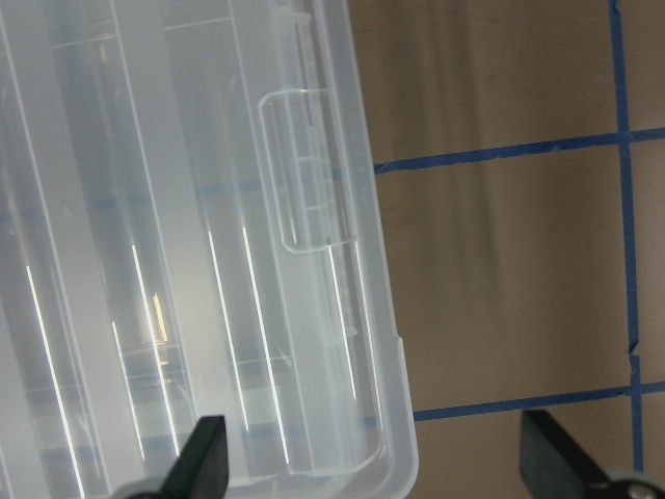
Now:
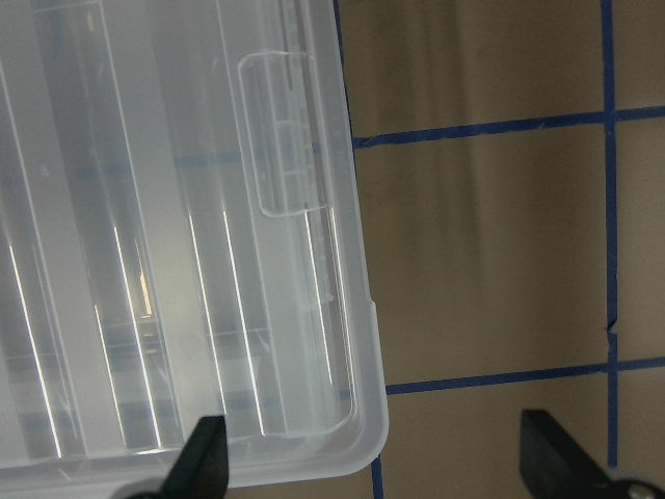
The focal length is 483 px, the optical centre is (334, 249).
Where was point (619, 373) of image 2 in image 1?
[643, 396]
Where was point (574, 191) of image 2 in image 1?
[590, 213]
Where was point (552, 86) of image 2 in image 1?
[565, 110]
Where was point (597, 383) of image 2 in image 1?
[621, 406]
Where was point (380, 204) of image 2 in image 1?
[397, 229]
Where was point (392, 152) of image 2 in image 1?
[408, 178]
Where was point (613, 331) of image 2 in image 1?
[635, 353]
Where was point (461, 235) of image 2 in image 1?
[479, 259]
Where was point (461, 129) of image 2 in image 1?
[476, 154]
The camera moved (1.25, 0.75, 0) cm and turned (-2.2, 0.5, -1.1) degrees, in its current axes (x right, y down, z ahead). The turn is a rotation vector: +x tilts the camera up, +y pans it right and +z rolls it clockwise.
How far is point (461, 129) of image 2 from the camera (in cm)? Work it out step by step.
Same point in image 1: (476, 154)
Lens distortion: small
Corrected for the turn = (476, 154) rotated by (2.2, -0.5, 1.1) degrees = (475, 138)
Disparity in x = 475 - 461 = 14 px
Pixels from centre = 475 - 334 = 141 px
Depth = (focal length × move right - pixels from centre × move ahead) / disparity = (483 × 1.25 - 141 × 0) / 14 = (603.75 - 0) / 14 = 603.75 / 14 = 43.1 cm
